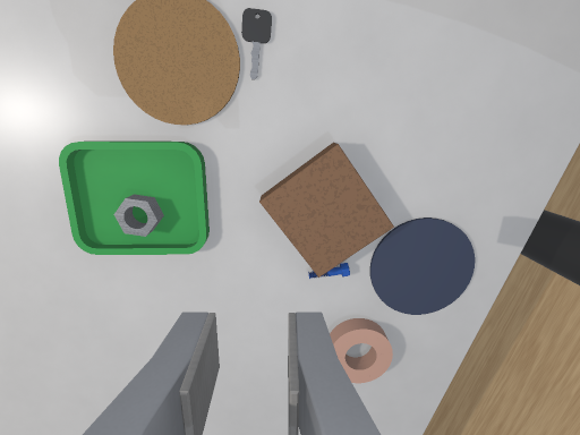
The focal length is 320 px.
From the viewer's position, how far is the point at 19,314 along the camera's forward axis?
326mm

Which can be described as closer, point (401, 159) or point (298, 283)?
point (401, 159)

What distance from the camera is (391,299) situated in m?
0.33

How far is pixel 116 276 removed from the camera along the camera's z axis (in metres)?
0.32

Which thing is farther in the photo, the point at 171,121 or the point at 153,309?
the point at 153,309

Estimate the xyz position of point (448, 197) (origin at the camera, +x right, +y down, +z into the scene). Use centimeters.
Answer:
(14.8, -1.9, 30.4)

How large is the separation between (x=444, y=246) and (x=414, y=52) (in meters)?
0.18

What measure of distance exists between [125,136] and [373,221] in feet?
0.74

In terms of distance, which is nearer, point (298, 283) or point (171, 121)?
point (171, 121)

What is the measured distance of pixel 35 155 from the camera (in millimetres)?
284

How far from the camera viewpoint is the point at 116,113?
0.906ft

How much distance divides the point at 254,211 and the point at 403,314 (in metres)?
0.19

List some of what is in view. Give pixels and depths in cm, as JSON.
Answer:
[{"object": "key", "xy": [256, 33], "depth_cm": 25.9}, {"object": "bolt", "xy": [337, 271], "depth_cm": 31.1}, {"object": "box", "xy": [326, 210], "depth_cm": 27.5}, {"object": "tray", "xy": [129, 175], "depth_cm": 28.8}, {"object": "nut", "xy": [129, 219], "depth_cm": 29.0}, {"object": "coaster", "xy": [177, 59], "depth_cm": 26.2}]

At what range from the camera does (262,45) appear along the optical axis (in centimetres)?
26.5

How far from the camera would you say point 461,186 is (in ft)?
0.99

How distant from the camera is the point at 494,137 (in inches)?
11.41

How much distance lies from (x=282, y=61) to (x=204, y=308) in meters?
0.24

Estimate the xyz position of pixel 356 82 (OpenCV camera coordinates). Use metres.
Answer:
(0.056, -0.114, 0.274)
